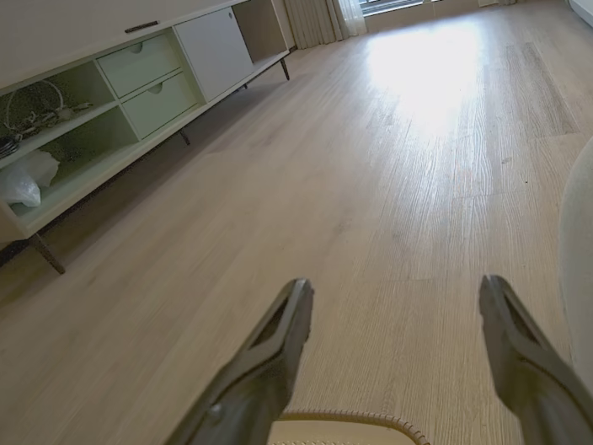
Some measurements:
camera-nearest of the spot at pixel <293, 245> and the low pale cabinet at <107, 104>	the spot at pixel <293, 245>
the spot at pixel <395, 279>-the spot at pixel <451, 345> closer to camera	the spot at pixel <451, 345>
nearest to cam (the spot at pixel <42, 351>|the spot at pixel <236, 222>)	the spot at pixel <42, 351>
distance camera to the spot at pixel <377, 220>	1029 mm
the spot at pixel <505, 2> depth estimate	2800 mm
the spot at pixel <293, 245> to the low pale cabinet at <107, 104> dist	870 mm
